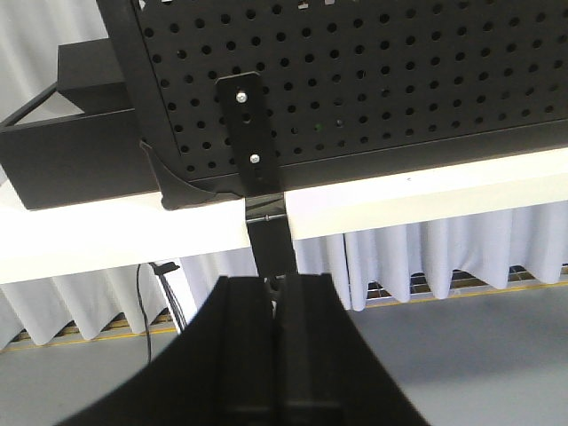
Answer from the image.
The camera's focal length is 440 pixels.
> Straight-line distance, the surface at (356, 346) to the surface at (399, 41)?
The distance is about 9.7 in.
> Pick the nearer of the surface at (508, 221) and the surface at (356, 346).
It's the surface at (356, 346).
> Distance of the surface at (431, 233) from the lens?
The depth is 47.6 in.
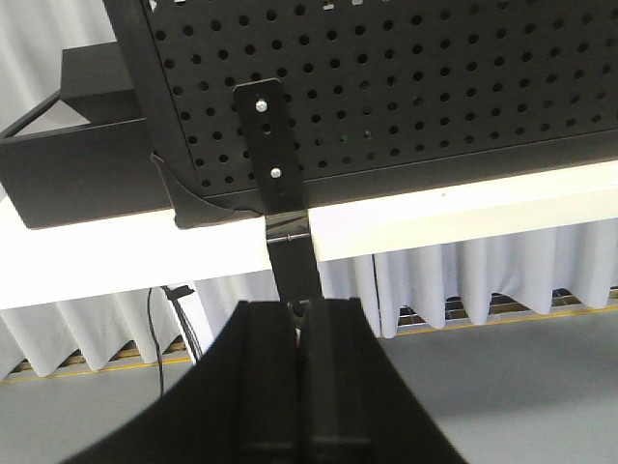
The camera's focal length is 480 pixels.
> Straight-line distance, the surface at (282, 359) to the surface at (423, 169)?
The distance is about 10.3 in.
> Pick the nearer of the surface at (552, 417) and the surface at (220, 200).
It's the surface at (220, 200).
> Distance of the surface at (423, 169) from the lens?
The depth is 12.9 in.
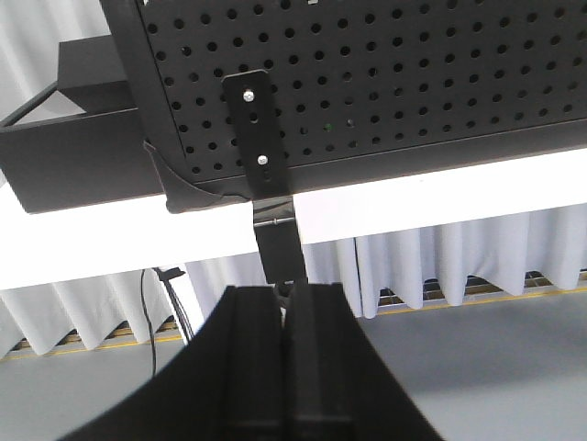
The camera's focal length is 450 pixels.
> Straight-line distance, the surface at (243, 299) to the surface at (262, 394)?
The distance is about 1.3 in.
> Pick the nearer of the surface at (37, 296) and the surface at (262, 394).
It's the surface at (262, 394).
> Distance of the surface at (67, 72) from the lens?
The depth is 13.5 in.
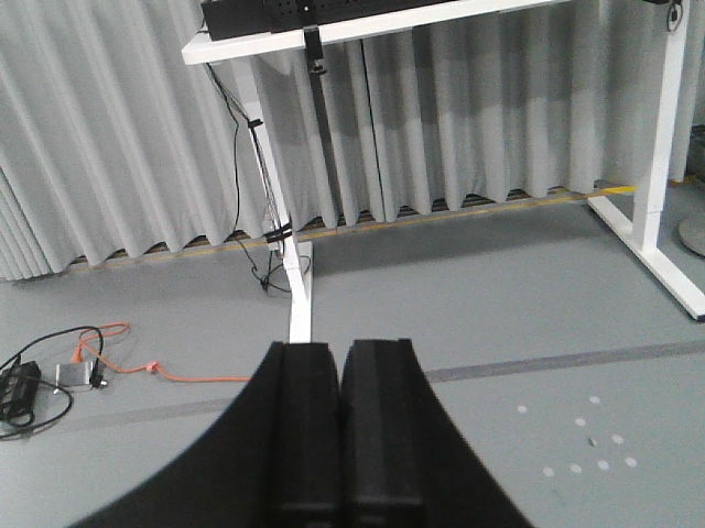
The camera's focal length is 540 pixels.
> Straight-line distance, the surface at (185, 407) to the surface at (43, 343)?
The distance is about 26.3 in.
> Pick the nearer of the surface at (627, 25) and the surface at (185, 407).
It's the surface at (185, 407).
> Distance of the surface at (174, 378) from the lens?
The depth is 58.9 in.
